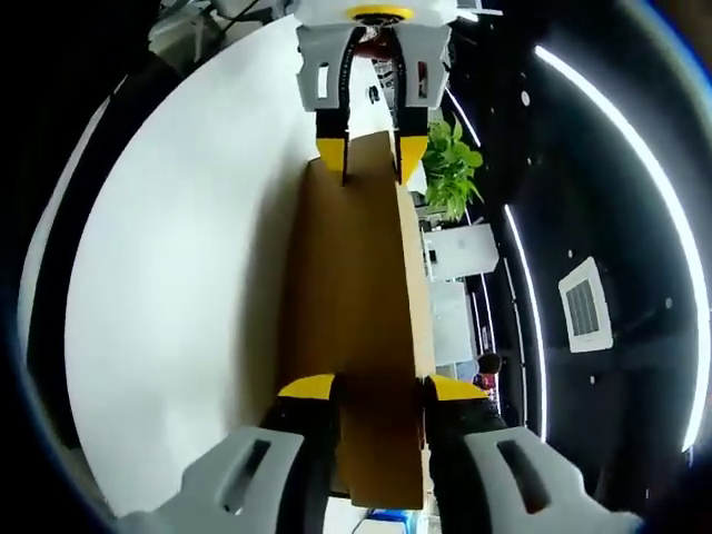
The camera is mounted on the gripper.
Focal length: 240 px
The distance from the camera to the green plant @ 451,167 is seventy-one centimetres.
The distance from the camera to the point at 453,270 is five hundred fifty-four centimetres.
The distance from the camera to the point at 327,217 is seventeen centimetres.
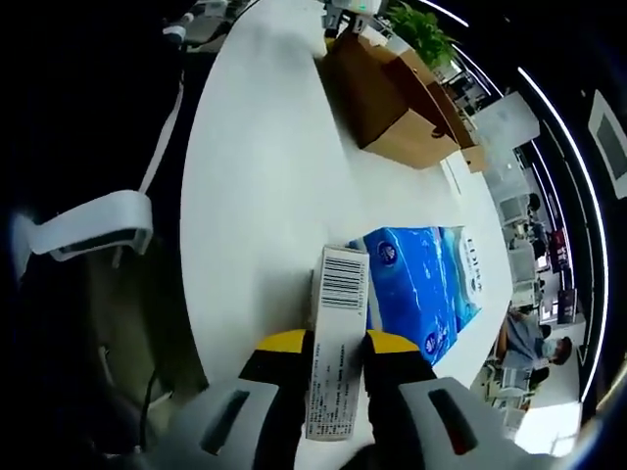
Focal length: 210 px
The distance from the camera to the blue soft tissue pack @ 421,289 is sixteen centimetres.
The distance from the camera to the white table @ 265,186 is seventeen centimetres.
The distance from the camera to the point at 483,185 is seventy-two centimetres.
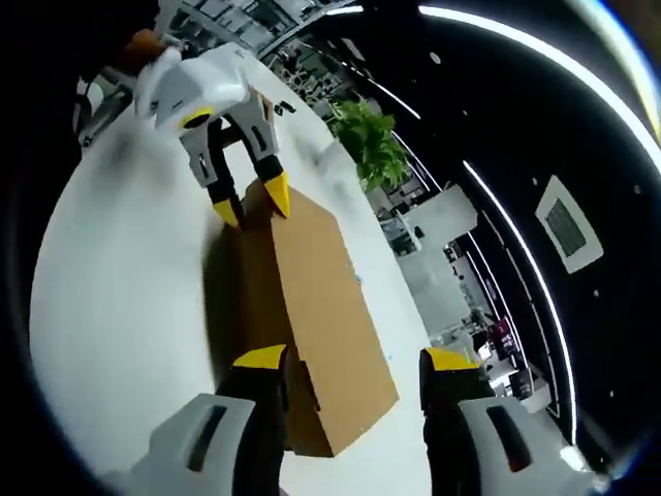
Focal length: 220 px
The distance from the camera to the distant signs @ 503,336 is two hundred sixty-nine centimetres.
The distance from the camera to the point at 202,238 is twenty-two centimetres.
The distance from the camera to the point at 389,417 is thirty-four centimetres.
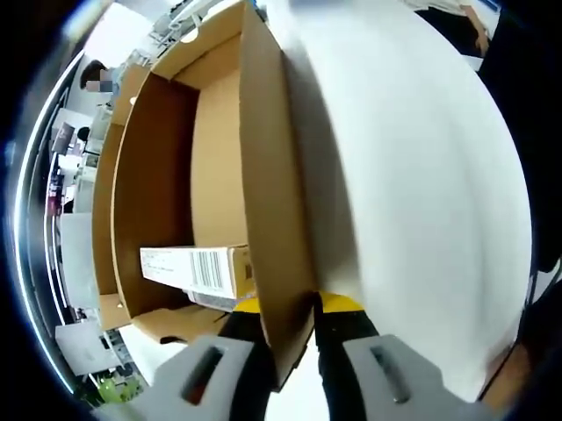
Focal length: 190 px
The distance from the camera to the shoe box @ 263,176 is eight centimetres.
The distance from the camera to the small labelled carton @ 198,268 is ten centimetres.
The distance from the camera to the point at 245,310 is eight centimetres.
